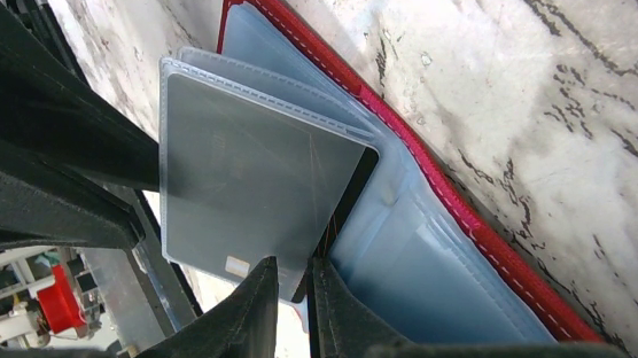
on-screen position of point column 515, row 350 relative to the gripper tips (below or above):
Below.
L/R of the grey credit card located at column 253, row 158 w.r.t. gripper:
Left.
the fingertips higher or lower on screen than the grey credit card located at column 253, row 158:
Lower.
